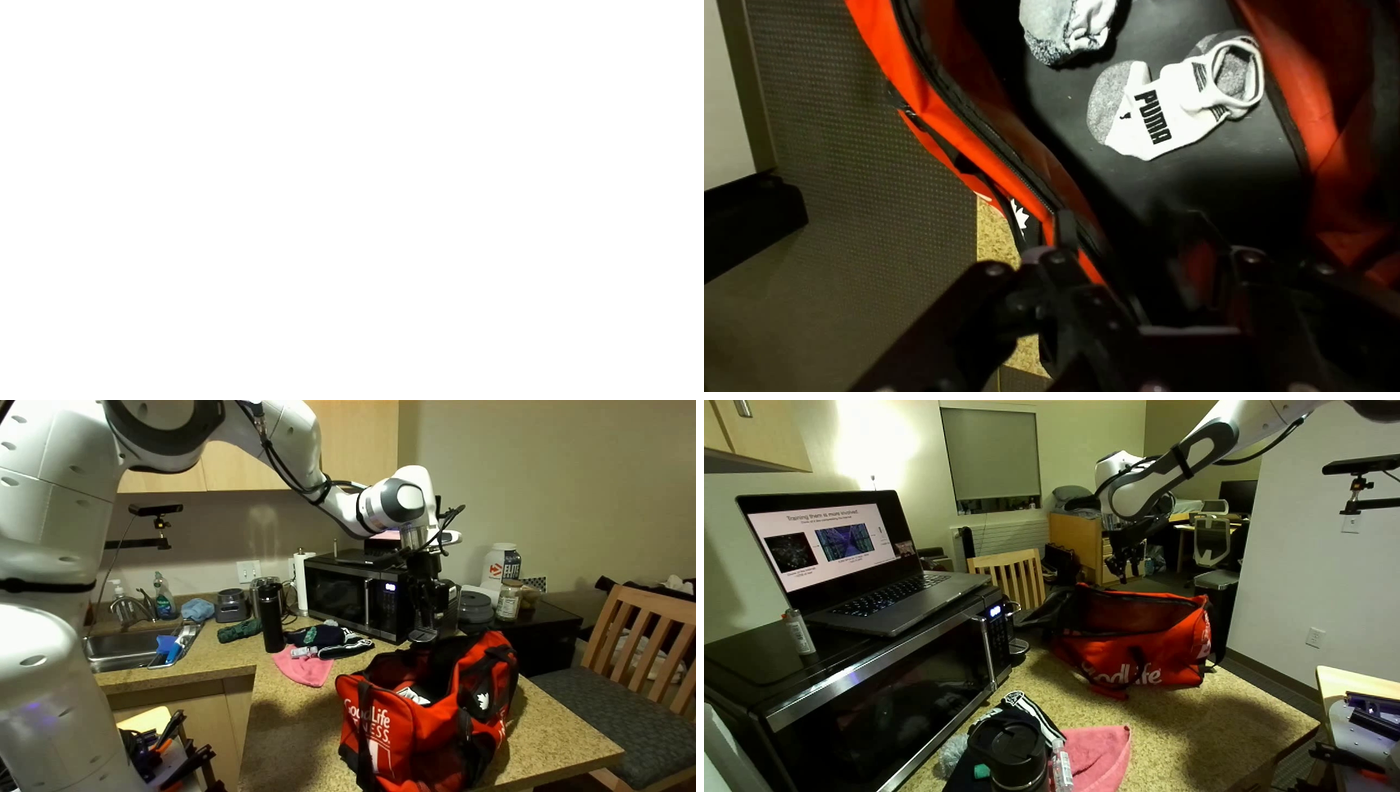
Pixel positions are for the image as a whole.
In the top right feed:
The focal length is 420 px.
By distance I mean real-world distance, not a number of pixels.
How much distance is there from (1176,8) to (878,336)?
2.157 metres

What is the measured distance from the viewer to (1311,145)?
36.4 cm

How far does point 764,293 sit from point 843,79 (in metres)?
1.354

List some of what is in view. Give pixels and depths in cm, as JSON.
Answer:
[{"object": "sock", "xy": [1171, 106], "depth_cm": 36.2}]

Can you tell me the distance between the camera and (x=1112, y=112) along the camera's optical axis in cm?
39.6

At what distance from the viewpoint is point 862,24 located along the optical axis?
259 mm

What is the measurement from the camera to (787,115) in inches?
68.38

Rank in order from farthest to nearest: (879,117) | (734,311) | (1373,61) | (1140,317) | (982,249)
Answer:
(734,311)
(879,117)
(982,249)
(1140,317)
(1373,61)

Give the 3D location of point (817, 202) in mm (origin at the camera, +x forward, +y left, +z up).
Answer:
(1866, 1045, -33)

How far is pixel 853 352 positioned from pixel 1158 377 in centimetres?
249.1

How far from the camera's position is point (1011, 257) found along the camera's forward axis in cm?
52.8

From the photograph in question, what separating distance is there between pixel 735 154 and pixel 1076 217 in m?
1.864

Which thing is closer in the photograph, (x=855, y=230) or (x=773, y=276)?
(x=855, y=230)

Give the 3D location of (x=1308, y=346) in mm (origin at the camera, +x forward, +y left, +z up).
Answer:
(82, -50, -30)

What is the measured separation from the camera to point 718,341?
2.515 metres

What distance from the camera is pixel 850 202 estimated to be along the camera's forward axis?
1.814m

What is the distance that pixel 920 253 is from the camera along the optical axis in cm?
180.8

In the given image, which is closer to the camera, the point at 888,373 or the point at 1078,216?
the point at 888,373
